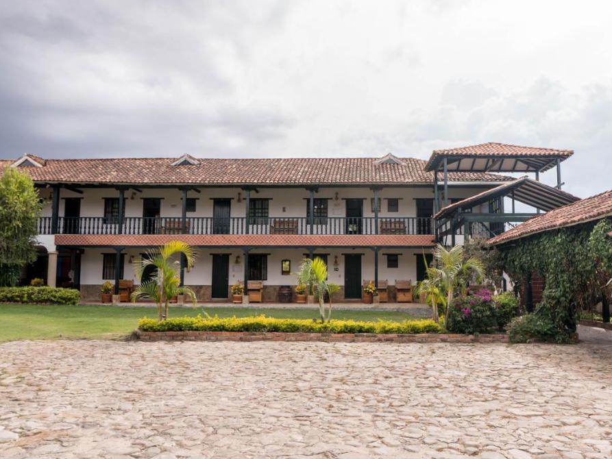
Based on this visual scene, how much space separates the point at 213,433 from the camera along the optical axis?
14.9 feet

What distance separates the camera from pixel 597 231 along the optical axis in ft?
27.4

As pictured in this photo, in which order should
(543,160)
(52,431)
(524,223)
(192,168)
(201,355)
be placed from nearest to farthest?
1. (52,431)
2. (201,355)
3. (524,223)
4. (543,160)
5. (192,168)

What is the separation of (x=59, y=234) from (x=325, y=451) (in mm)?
21778

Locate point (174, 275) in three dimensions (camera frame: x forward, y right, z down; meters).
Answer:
(11.72, -3.20, 1.13)

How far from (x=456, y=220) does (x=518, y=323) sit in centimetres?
631

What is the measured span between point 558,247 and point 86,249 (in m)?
21.6

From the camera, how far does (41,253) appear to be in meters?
23.9

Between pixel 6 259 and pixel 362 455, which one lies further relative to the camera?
pixel 6 259

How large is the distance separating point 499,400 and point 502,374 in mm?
1630

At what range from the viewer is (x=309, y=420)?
4.87m

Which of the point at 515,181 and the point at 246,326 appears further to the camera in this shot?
the point at 515,181

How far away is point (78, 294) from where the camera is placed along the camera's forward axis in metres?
19.9

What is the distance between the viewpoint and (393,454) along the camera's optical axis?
12.7 feet

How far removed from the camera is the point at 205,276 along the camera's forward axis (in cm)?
2340

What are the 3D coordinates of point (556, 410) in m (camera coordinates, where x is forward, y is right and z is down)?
(5.00, 2.86, 2.06)

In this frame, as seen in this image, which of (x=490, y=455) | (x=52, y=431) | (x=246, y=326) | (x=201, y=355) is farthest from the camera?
(x=246, y=326)

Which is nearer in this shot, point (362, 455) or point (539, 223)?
point (362, 455)

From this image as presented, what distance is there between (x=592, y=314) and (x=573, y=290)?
4.77m

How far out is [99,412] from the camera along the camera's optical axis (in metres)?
5.33

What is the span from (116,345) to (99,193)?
15.9 m

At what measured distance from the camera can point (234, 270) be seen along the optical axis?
76.5ft

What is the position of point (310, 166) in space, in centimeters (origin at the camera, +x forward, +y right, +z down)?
(2409, 26, -328)
